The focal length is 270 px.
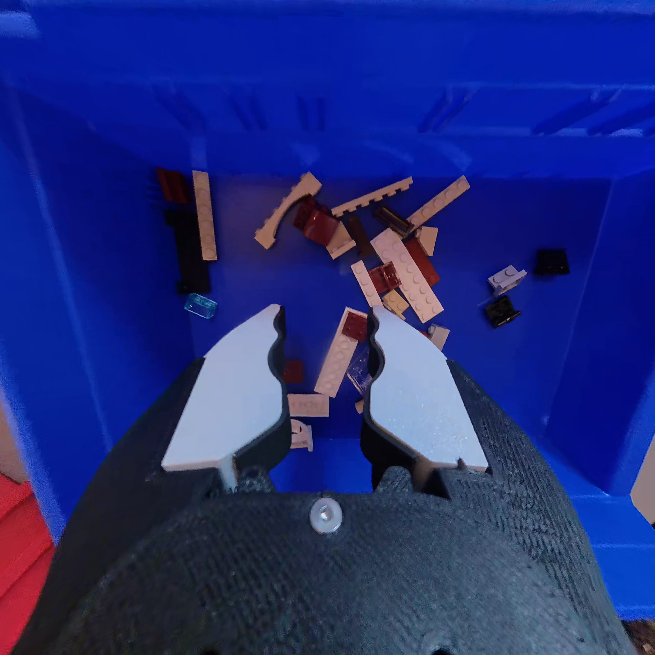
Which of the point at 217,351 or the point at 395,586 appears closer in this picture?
the point at 395,586

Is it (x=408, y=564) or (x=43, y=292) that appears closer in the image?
(x=408, y=564)

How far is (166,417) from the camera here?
72 millimetres

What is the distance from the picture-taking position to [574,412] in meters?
0.190

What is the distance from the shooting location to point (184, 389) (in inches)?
3.18

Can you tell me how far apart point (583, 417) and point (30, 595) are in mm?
355

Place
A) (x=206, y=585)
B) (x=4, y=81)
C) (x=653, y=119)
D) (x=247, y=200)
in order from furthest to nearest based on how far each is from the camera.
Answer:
(x=247, y=200) → (x=653, y=119) → (x=4, y=81) → (x=206, y=585)

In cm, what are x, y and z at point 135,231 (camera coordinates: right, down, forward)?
(-9.3, -4.7, 13.3)

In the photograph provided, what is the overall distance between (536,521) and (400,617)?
0.033 metres

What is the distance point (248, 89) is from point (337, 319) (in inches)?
4.88

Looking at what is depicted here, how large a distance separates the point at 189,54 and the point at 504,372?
23.1 cm

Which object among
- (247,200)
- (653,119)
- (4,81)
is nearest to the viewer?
(4,81)

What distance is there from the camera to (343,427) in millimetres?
208

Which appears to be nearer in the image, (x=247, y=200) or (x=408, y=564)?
(x=408, y=564)

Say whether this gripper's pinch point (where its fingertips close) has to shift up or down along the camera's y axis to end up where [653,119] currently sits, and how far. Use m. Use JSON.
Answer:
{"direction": "up", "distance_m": 0.069}

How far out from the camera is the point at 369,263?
0.175 m

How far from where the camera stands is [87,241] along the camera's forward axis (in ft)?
0.356

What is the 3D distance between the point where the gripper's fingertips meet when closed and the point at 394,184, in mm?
81

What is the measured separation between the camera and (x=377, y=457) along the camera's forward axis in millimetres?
74

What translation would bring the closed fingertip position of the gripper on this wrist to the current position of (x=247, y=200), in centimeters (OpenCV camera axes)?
(-4.7, -6.6, 1.8)

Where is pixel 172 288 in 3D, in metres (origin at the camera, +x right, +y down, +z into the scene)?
(-0.091, -0.023, 0.162)

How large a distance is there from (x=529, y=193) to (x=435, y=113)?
4.09 inches

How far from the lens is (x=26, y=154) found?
0.087 metres

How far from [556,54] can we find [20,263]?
0.168m

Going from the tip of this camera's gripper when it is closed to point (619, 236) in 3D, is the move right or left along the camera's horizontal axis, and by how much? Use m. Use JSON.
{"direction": "right", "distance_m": 0.173}

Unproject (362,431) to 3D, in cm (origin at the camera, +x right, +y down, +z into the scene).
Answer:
(1.0, 2.9, 7.7)

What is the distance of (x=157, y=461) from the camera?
0.204 ft
